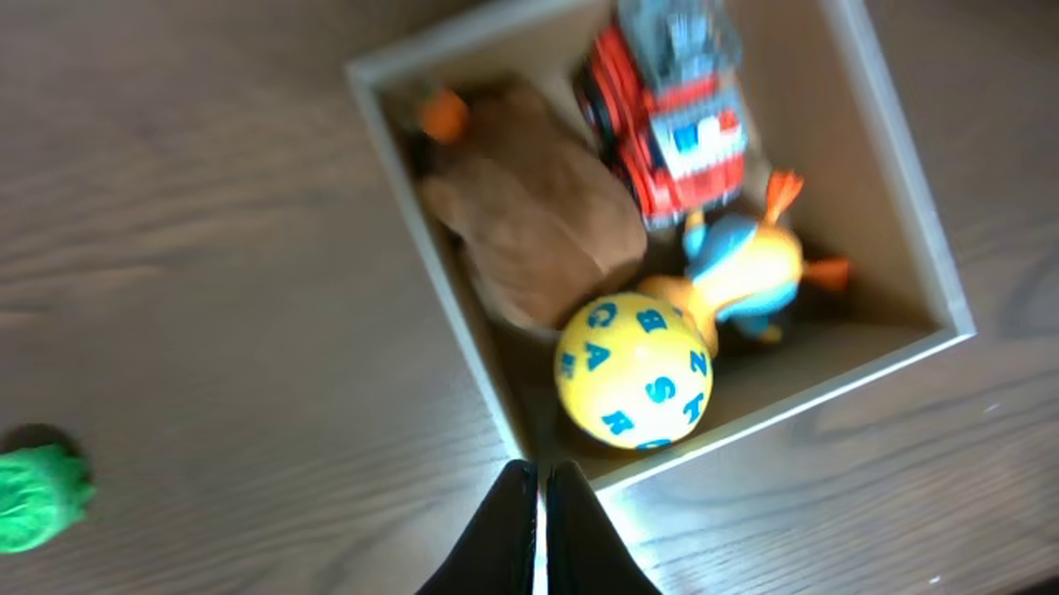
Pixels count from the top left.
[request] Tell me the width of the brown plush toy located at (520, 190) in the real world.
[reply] The brown plush toy located at (520, 190): about 69 millimetres.
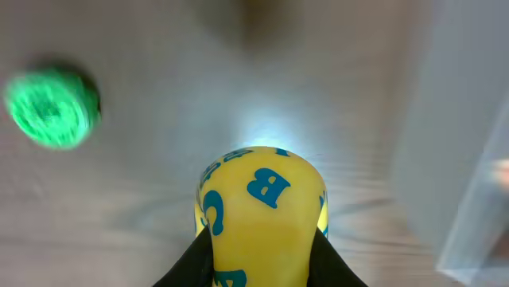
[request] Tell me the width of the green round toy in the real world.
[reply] The green round toy: about 68 millimetres.
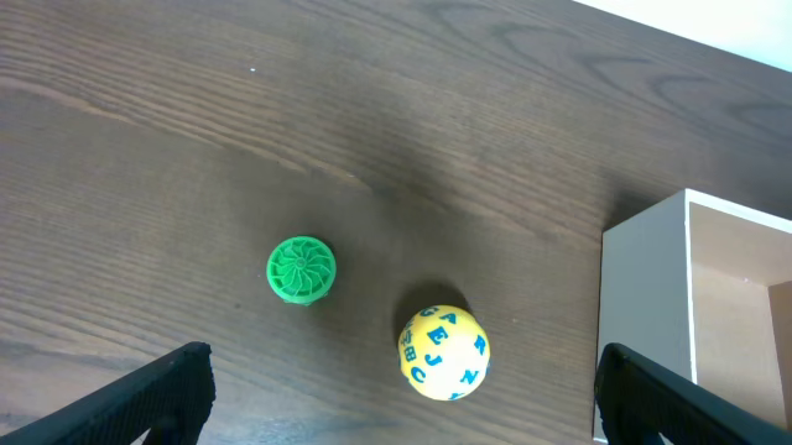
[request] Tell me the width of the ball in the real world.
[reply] The ball: about 62 millimetres.
